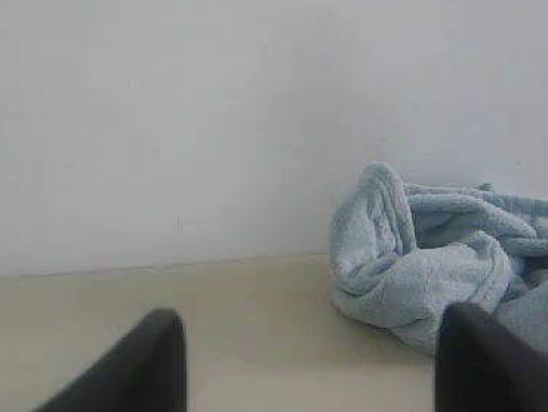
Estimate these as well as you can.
What's the distance to the spot at pixel <113, 18> from the camera position?
A: 62.7 cm
B: 95.3 cm
Answer: A: 62.7 cm
What's the distance to the spot at pixel <430, 61> from the camera position?
A: 309.0 cm
B: 70.0 cm
C: 147.1 cm
D: 33.4 cm
Answer: B: 70.0 cm
What's the distance to the spot at pixel <2, 156> from the camera position?
A: 39.7 cm
B: 65.0 cm
Answer: B: 65.0 cm
What's the distance to the spot at pixel <329, 165> from the camera position?
A: 72.3 cm
B: 144.4 cm
C: 288.3 cm
D: 36.2 cm
Answer: A: 72.3 cm
